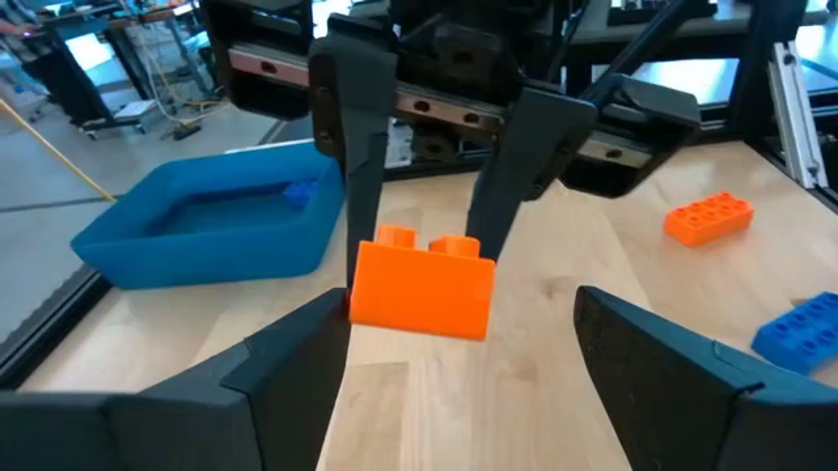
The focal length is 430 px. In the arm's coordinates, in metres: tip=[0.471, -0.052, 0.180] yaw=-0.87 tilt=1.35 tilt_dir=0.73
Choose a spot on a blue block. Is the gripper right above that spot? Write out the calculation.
Blue block: at (795, 340)
Where the gripper would land: (461, 313)
Offset right in the image ≈ 0.201 m
Offset up in the image ≈ 0.104 m (as if seen from straight overhead; perspective puts the point's pixel below the landing spot)
Image right, in the arm's axes = (cos(yaw), sin(yaw)) = (cos(-0.87), sin(-0.87)) = (0.645, -0.764)
Image up, in the arm's axes = (-sin(yaw), cos(yaw)) = (0.764, 0.645)
Move = offset right × image right + offset up × image up = 0.201 × (0.645, -0.764) + 0.104 × (0.764, 0.645) = (0.209, -0.086) m
Target = tip + move = (0.471, -0.052) + (0.209, -0.086) = (0.680, -0.138) m
Distance to move = √(0.209² + (-0.086)²) = 0.226 m
Lined up (within 0.02 m)? 0.226 ≥ 0.02, so no
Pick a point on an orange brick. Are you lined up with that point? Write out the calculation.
Orange brick: at (716, 216)
Where the gripper would land: (461, 313)
Offset right in the image ≈ 0.224 m
Offset up in the image ≈ 0.234 m
Image right, in the arm's axes = (cos(yaw), sin(yaw)) = (cos(-0.87), sin(-0.87)) = (0.645, -0.764)
Image up, in the arm's axes = (-sin(yaw), cos(yaw)) = (0.764, 0.645)
Move = offset right × image right + offset up × image up = 0.224 × (0.645, -0.764) + 0.234 × (0.764, 0.645) = (0.323, -0.020) m
Target = tip + move = (0.471, -0.052) + (0.323, -0.020) = (0.794, -0.072) m
Distance to move = √(0.323² + (-0.020)²) = 0.324 m
Lined up (within 0.02 m)? 0.324 ≥ 0.02, so no
